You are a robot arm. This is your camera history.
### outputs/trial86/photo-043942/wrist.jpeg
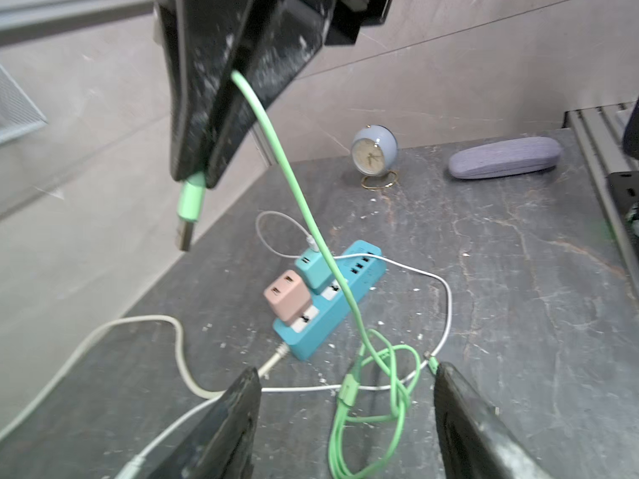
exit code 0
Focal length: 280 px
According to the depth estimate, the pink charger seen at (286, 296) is 318 mm from the camera.
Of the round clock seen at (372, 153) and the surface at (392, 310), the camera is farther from the round clock seen at (372, 153).
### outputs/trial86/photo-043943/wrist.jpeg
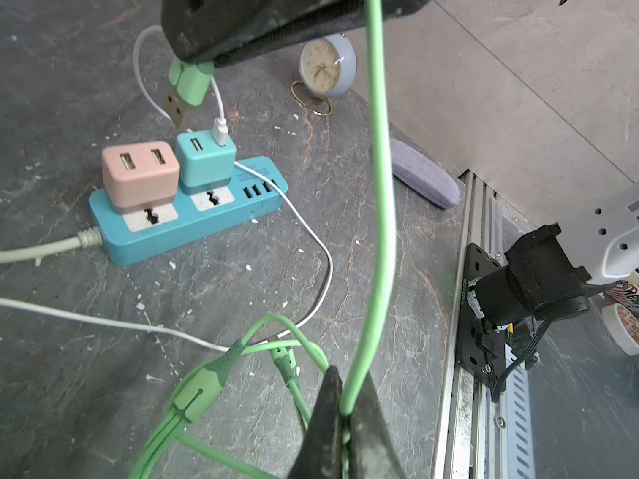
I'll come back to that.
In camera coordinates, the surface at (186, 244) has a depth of 267 mm.
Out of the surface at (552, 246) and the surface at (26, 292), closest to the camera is the surface at (26, 292).
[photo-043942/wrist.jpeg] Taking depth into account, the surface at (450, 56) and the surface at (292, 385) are 597 mm apart.
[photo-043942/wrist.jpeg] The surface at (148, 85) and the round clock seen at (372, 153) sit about 495 mm from each other.
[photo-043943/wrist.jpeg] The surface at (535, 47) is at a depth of 421 mm.
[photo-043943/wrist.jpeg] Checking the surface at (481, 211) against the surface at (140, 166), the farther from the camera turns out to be the surface at (481, 211).
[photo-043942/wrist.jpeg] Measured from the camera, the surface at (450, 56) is 518 mm away.
